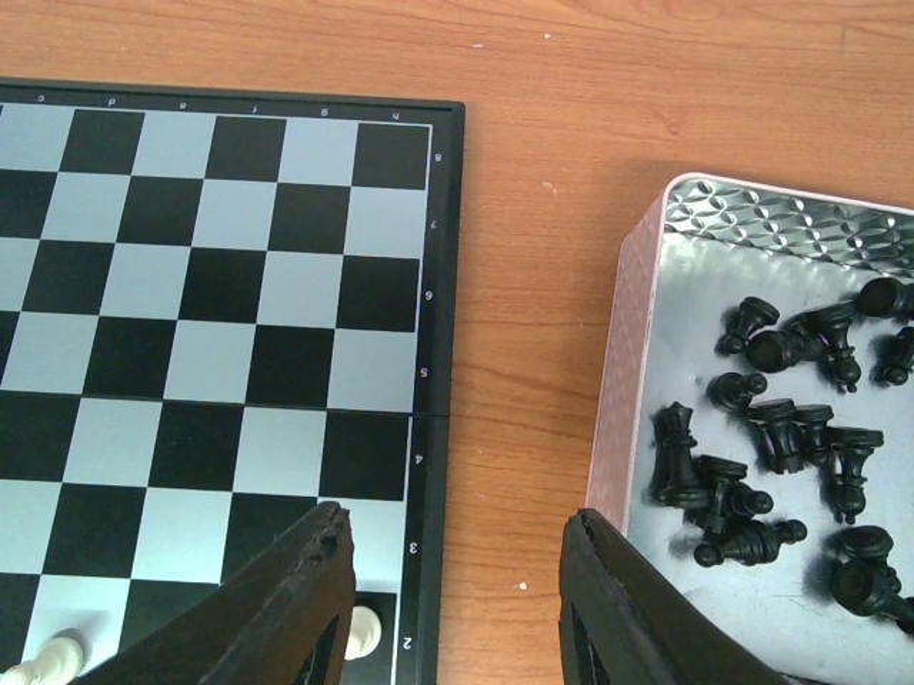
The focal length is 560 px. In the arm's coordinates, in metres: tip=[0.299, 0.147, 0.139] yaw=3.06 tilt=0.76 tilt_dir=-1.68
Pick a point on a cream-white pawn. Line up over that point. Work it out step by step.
Cream-white pawn: pixel (363, 642)
Going straight down, the gripper lands at: (460, 512)
Gap right in the picture ≈ -0.033 m
Gap up in the picture ≈ -0.043 m
Picture right, in the arm's axes = (cos(yaw), sin(yaw)) = (cos(3.06), sin(3.06)) = (-0.997, 0.082)
Picture up, in the arm's axes = (-sin(yaw), cos(yaw)) = (-0.082, -0.997)
Move = gap right × picture right + gap up × picture up = -0.033 × (-0.997, 0.082) + (-0.043) × (-0.082, -0.997) = (0.036, 0.040) m
Goal = tip + move = (0.299, 0.147) + (0.036, 0.040) = (0.335, 0.187) m
Length of the move = √(0.036² + 0.040²) = 0.054 m
Lined up to begin with (within 0.02 m)? 0.054 ≥ 0.02, so no
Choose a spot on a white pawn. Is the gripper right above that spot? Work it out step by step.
White pawn: pixel (59, 662)
Going straight down, the gripper lands at: (460, 512)
Gap right in the picture ≈ -0.134 m
Gap up in the picture ≈ -0.048 m
Picture right, in the arm's axes = (cos(yaw), sin(yaw)) = (cos(3.06), sin(3.06)) = (-0.997, 0.082)
Picture up, in the arm's axes = (-sin(yaw), cos(yaw)) = (-0.082, -0.997)
Move = gap right × picture right + gap up × picture up = -0.134 × (-0.997, 0.082) + (-0.048) × (-0.082, -0.997) = (0.138, 0.037) m
Goal = tip + move = (0.299, 0.147) + (0.138, 0.037) = (0.437, 0.184) m
Length of the move = √(0.138² + 0.037²) = 0.143 m
Lined up (within 0.02 m)? 0.143 ≥ 0.02, so no
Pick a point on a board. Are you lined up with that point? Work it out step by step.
Board: pixel (230, 263)
Going straight down, the gripper lands at: (460, 512)
Gap right in the picture ≈ -0.093 m
Gap up in the picture ≈ 0.098 m
Picture right, in the arm's axes = (cos(yaw), sin(yaw)) = (cos(3.06), sin(3.06)) = (-0.997, 0.082)
Picture up, in the arm's axes = (-sin(yaw), cos(yaw)) = (-0.082, -0.997)
Move = gap right × picture right + gap up × picture up = -0.093 × (-0.997, 0.082) + 0.098 × (-0.082, -0.997) = (0.085, -0.105) m
Goal = tip + move = (0.299, 0.147) + (0.085, -0.105) = (0.384, 0.042) m
Length of the move = √(0.085² + (-0.105)²) = 0.135 m
Lined up (within 0.02 m)? 0.135 ≥ 0.02, so no
